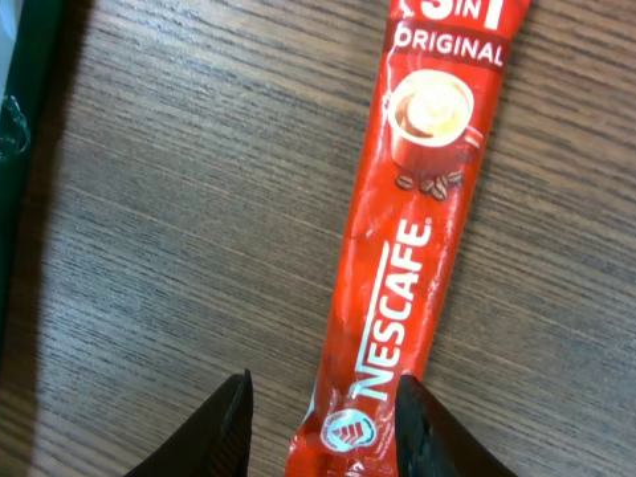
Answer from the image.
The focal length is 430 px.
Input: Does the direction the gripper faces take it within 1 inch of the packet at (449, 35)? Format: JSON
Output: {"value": false}
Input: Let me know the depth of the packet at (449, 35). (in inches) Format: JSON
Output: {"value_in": 3.6}
